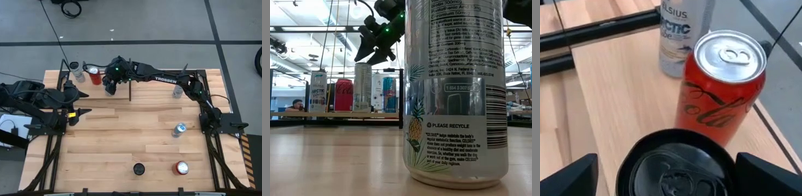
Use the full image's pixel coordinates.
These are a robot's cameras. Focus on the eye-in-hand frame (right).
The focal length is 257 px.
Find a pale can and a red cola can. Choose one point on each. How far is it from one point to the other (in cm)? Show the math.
Pale can: pixel (687, 11), depth ≈ 25.0 cm
Red cola can: pixel (720, 82), depth ≈ 18.6 cm
Offset in the image plane ≈ 8.0 cm
Depth offset = 25.0 - 18.6 = 6.4 cm
Distance = √(offset in the image plane² + depth offset²) = √(8.0² + 6.4²) = 10.2 cm
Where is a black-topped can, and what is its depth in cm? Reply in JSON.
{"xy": [680, 192], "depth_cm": 10.9}
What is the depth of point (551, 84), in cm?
39.6
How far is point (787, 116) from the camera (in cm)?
133.8
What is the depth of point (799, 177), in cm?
8.0
